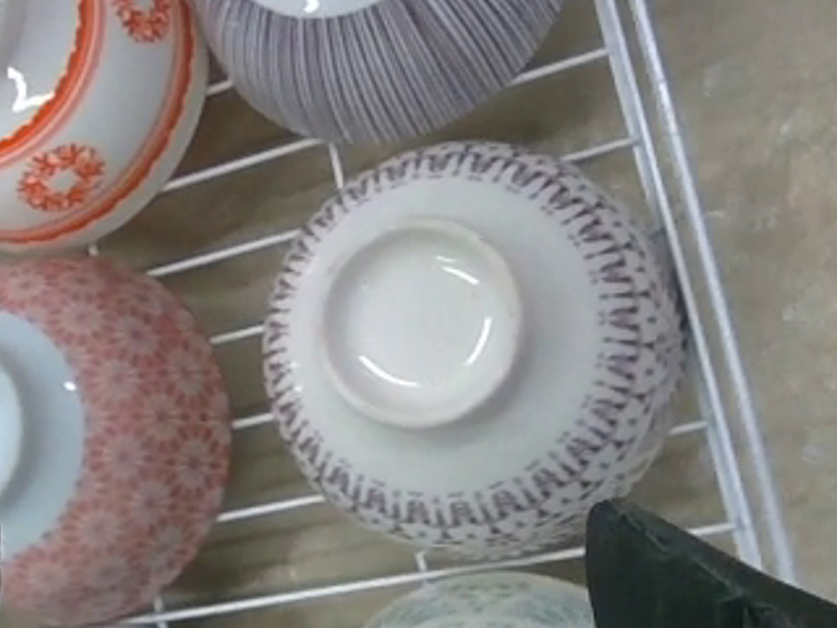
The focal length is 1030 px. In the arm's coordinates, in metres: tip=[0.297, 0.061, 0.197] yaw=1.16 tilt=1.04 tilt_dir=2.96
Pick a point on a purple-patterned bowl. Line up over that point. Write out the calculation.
Purple-patterned bowl: pixel (472, 344)
Spot straight below the gripper: (446, 517)
Error right in the image ≈ 0.011 m
Error up in the image ≈ 0.037 m
Image right, in the arm's axes = (cos(yaw), sin(yaw)) = (cos(1.16), sin(1.16)) = (0.399, 0.917)
Image up, in the arm's axes = (-sin(yaw), cos(yaw)) = (-0.917, 0.399)
Move = error right × image right + error up × image up = 0.011 × (0.399, 0.917) + 0.037 × (-0.917, 0.399) = (-0.030, 0.025) m
Target = tip + move = (0.297, 0.061) + (-0.030, 0.025) = (0.267, 0.086) m
Distance to move = √((-0.030)² + 0.025²) = 0.039 m
Lined up before moving (within 0.02 m)? 0.039 ≥ 0.02, so no
